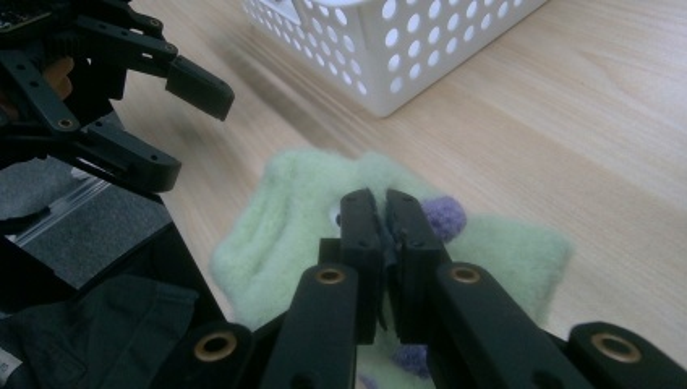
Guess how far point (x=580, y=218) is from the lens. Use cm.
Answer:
16.3cm.
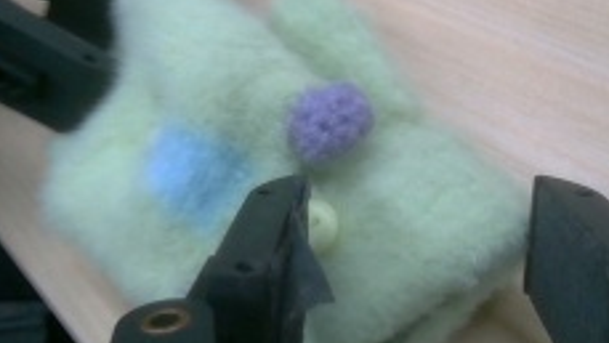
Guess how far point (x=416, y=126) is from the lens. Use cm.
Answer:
11.8cm.
